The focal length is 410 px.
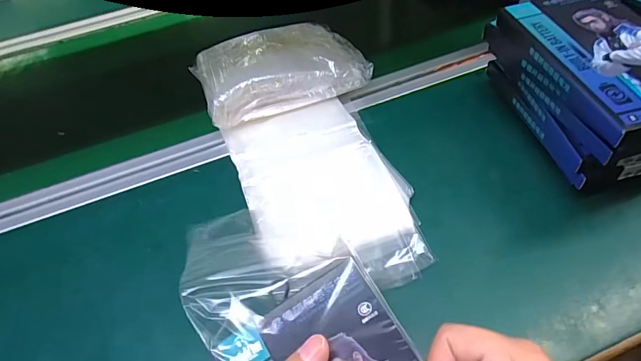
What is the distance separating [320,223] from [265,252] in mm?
53

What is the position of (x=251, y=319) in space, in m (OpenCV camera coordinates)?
(-0.042, 0.084, 0.249)

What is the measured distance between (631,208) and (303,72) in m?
0.319

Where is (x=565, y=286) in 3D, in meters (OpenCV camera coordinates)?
(0.184, 0.079, 0.308)

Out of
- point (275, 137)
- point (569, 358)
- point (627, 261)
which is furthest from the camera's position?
point (275, 137)

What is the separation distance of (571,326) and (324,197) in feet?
0.683

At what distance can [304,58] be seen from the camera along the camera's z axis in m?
0.430

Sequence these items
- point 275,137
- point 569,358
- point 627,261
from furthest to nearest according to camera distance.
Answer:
point 275,137, point 627,261, point 569,358

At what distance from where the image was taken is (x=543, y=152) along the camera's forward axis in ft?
1.226

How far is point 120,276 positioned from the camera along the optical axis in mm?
339

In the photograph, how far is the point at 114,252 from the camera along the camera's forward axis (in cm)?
35.7

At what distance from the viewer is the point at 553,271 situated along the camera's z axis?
31.5 centimetres

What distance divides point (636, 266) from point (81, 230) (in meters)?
0.463

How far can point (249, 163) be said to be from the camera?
1.294 ft

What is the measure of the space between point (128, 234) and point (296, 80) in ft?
0.715

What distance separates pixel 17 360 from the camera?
30.3cm

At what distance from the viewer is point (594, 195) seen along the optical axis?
354 millimetres

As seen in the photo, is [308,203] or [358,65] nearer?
[308,203]

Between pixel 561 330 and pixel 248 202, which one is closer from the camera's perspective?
pixel 561 330

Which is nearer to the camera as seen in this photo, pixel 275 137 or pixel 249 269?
pixel 249 269

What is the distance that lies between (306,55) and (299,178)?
0.141 m

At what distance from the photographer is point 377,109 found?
44.5 cm

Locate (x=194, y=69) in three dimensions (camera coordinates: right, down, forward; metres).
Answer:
(-0.135, -0.120, 0.443)
